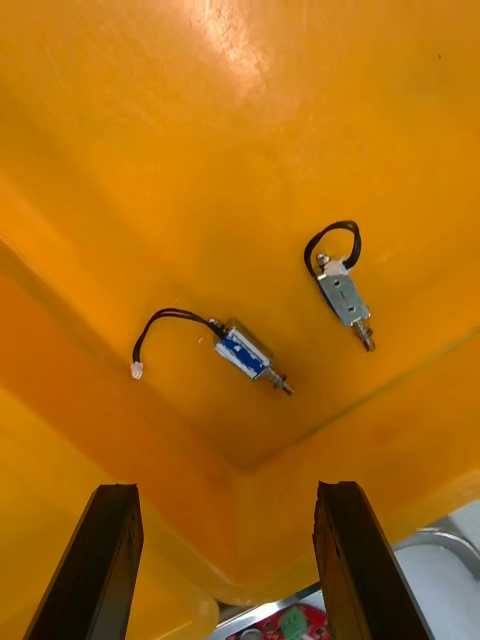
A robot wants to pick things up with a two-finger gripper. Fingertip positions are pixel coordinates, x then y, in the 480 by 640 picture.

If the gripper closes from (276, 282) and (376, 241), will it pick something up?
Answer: Yes

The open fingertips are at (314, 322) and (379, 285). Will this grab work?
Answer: Yes

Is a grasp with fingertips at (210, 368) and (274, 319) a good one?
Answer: Yes

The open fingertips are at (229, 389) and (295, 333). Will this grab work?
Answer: Yes

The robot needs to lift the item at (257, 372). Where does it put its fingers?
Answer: [[231, 378], [281, 334]]

